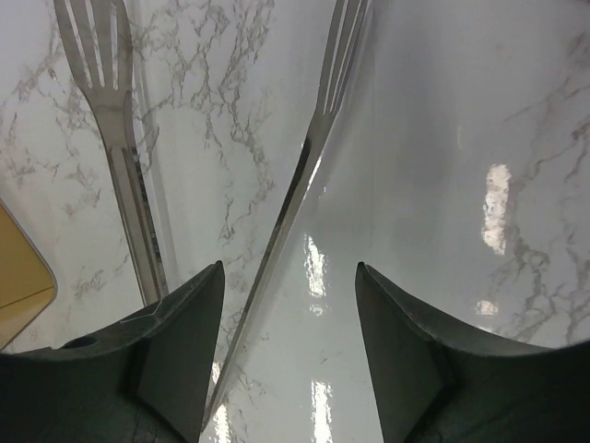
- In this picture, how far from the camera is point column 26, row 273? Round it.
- 0.25 meters
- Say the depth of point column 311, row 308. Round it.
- 0.20 meters
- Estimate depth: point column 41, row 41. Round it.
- 0.22 meters
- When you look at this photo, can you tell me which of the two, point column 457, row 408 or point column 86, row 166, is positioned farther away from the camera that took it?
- point column 86, row 166
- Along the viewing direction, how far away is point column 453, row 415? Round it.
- 0.06 meters
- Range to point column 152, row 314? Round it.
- 0.09 meters
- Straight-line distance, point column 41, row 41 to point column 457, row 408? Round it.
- 0.29 meters
